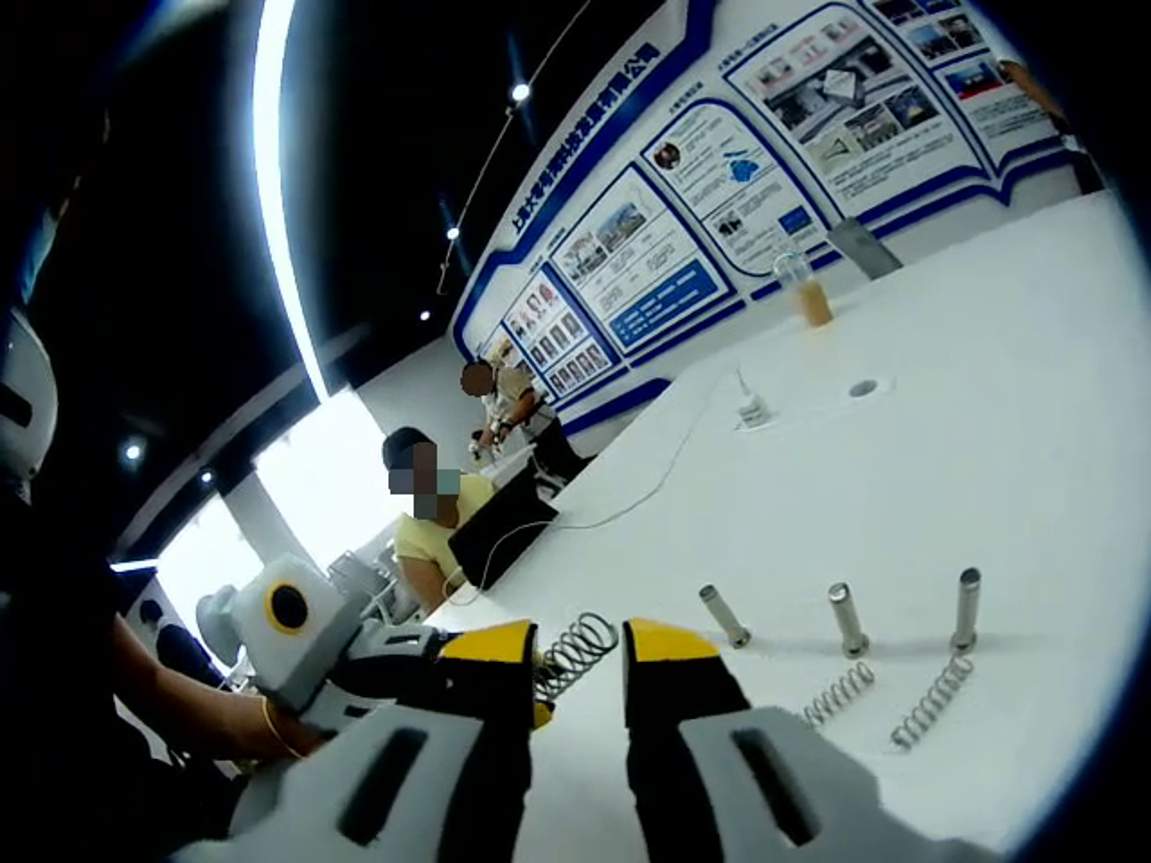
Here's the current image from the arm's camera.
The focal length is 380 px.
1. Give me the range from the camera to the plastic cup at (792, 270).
65.7 cm
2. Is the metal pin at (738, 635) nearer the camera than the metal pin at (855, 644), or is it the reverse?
the metal pin at (855, 644)
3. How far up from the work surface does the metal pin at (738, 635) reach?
5.8 cm
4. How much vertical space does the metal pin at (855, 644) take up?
5.7 cm
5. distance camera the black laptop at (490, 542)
66.8 cm
